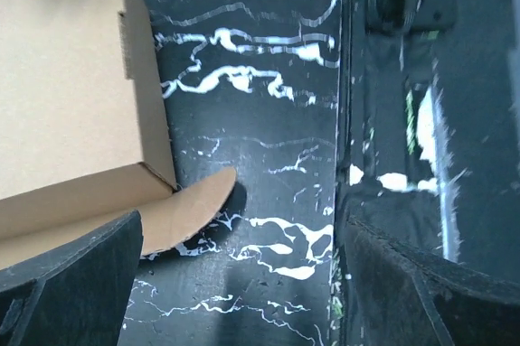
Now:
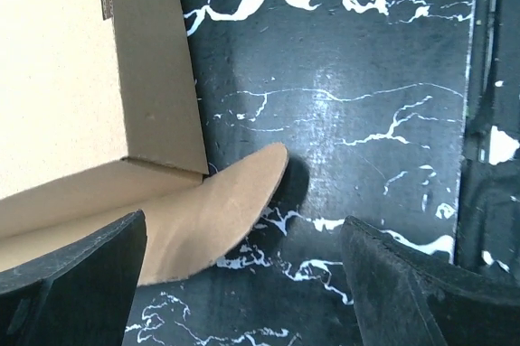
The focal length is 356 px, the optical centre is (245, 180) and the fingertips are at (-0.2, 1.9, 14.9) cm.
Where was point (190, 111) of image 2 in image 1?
[166, 146]
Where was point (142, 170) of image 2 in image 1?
[144, 176]
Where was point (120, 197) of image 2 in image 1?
[109, 203]
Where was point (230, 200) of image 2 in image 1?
[197, 201]
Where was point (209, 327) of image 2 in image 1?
[172, 301]
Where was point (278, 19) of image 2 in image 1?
[228, 95]
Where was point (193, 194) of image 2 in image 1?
[166, 203]
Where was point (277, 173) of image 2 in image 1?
[229, 186]
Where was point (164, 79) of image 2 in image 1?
[155, 121]
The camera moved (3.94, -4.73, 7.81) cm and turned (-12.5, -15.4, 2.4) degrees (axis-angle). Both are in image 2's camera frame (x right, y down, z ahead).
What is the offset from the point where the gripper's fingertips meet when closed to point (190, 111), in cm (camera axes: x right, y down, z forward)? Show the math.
Same point in image 1: (166, 146)
Lens distortion: small
With the camera's turn undone = (166, 146) rotated by (12.5, 15.4, -2.4) degrees = (259, 67)
Disparity in x = 259 - 190 = 69 px
Pixels from centre = 259 - 245 = 14 px
Depth = (focal length × move right - pixels from centre × move ahead) / disparity = (356 × 3.94 - 14 × 7.81) / 69 = (1402.64 - 109.34) / 69 = 1293.3 / 69 = 18.7 cm
Right of the camera = (x - centre x) × depth / focal length = (190 - 245) × 18.7 / 356 = -2.9 cm
Down from the camera = (y - centre y) × depth / focal length = (111 - 180) × 18.7 / 356 = -3.6 cm
From the fingertips = (right, down, depth) - fingertips = (-2.9, -3.6, 18.7) - (-0.2, 1.9, 14.9) = (-2.7, -5.5, 3.8) cm
Between the fingers? no
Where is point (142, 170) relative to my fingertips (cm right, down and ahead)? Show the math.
Same point in image 1: (144, 176)
Lens distortion: small
With the camera's turn undone = (144, 176) rotated by (12.5, 15.4, -2.4) degrees = (240, 100)
Disparity in x = 240 - 142 = 98 px
Pixels from centre = 240 - 245 = -5 px
Depth = (focal length × move right - pixels from centre × move ahead) / disparity = (356 × 3.94 - (-5) × 7.81) / 98 = (1402.64 - (-39.05)) / 98 = 1441.69 / 98 = 14.7 cm
Right of the camera = (x - centre x) × depth / focal length = (142 - 245) × 14.7 / 356 = -4.3 cm
Down from the camera = (y - centre y) × depth / focal length = (170 - 180) × 14.7 / 356 = -0.4 cm
From the fingertips = (right, down, depth) - fingertips = (-4.3, -0.4, 14.7) - (-0.2, 1.9, 14.9) = (-4.1, -2.3, -0.2) cm
Between the fingers? no
